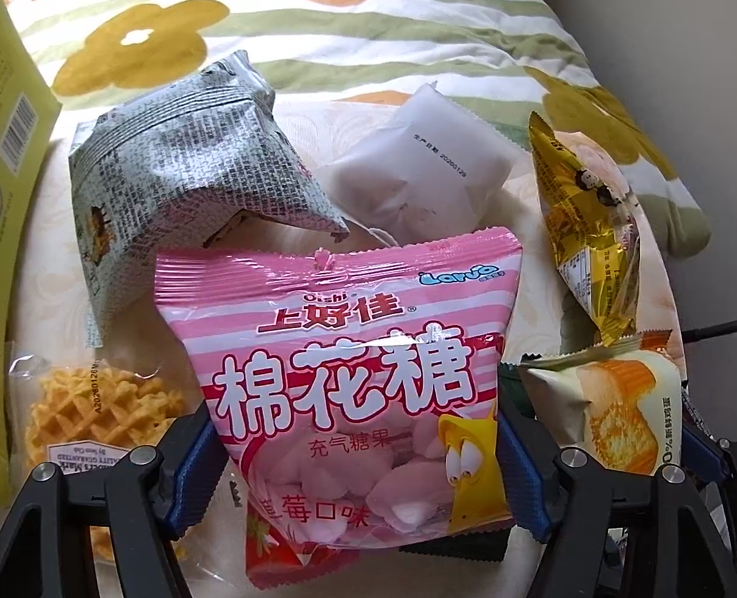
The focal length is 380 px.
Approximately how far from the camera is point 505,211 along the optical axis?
181mm

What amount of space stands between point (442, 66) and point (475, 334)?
510mm

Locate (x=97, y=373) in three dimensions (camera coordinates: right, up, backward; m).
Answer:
(-0.100, -0.028, -0.111)

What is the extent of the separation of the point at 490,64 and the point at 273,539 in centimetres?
60.6

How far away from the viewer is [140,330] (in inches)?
5.12

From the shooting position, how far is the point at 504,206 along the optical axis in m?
0.182

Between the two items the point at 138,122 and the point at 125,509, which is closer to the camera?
the point at 125,509

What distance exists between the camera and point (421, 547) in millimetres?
128

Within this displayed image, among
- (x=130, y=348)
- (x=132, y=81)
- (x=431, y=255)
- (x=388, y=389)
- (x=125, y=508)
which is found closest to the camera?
(x=125, y=508)

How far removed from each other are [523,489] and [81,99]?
0.576 metres

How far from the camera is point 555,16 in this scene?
555 millimetres

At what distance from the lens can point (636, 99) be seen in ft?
1.804

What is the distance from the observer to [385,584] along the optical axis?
0.403 feet

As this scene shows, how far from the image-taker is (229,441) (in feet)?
0.271

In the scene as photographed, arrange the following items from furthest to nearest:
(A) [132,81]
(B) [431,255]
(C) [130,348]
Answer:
(A) [132,81]
(C) [130,348]
(B) [431,255]

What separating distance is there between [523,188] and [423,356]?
0.479 ft

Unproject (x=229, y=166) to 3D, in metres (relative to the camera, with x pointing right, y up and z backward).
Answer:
(-0.039, 0.037, -0.096)

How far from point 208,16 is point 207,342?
593mm

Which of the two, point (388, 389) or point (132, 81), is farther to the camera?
point (132, 81)

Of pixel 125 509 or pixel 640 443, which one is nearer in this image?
pixel 125 509

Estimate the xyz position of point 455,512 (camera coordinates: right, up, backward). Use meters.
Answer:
(0.023, -0.057, -0.087)

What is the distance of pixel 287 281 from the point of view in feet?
0.327

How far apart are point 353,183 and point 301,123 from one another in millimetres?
71
